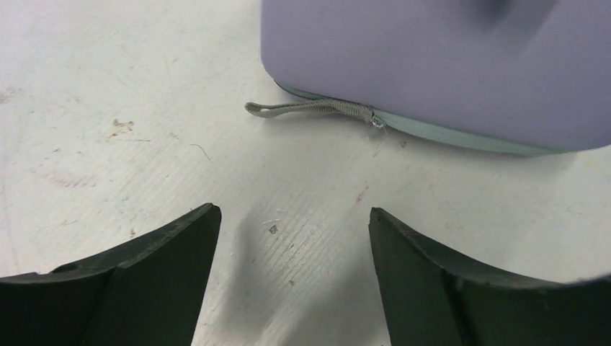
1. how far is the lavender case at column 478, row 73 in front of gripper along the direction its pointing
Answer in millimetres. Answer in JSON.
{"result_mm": 43}
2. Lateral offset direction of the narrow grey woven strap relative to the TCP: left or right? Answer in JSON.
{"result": "right"}
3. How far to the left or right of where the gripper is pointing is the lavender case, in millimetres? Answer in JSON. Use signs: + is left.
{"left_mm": -83}
